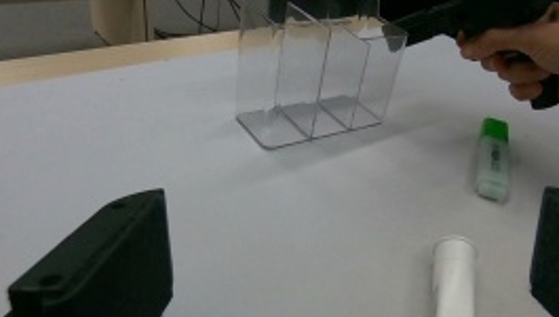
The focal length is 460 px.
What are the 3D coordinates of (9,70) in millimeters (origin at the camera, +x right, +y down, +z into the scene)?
(-262, -85, 472)

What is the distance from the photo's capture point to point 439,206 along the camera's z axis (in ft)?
1.08

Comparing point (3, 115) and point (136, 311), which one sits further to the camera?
point (3, 115)

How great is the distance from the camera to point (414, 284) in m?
0.27

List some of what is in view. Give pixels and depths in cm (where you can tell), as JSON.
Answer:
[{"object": "green-capped tube", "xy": [494, 157], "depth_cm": 36.8}, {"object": "clear three-compartment organizer", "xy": [317, 62]}, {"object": "white tube", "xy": [452, 311], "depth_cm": 22.5}]

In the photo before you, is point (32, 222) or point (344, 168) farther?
point (344, 168)

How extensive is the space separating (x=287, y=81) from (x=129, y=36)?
5.686 feet

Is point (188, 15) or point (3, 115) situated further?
point (188, 15)

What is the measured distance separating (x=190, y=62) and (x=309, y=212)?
24.6cm

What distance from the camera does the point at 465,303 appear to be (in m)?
0.23

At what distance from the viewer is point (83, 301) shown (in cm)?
6.6

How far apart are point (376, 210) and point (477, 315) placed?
0.10 metres

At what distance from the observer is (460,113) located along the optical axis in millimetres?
458

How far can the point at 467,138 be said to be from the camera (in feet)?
1.37

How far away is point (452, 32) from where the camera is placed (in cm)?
35.6

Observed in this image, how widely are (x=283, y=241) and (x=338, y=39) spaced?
15.9 cm

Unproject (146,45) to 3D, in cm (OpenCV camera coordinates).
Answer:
(-15.5, -13.2, 56.0)

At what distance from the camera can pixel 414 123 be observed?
43.1cm
